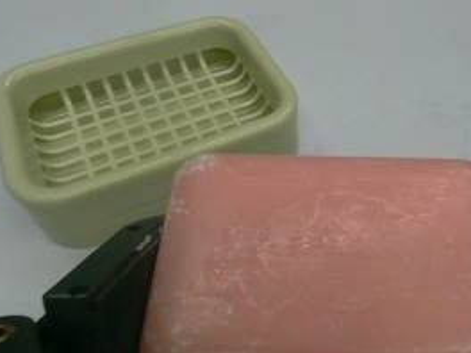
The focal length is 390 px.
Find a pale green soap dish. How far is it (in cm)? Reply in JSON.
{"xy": [136, 107], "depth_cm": 18.5}
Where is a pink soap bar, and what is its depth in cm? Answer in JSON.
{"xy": [343, 275], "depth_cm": 7.3}
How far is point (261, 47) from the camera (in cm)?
18.9
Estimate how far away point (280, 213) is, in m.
0.080
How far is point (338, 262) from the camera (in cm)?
7.4
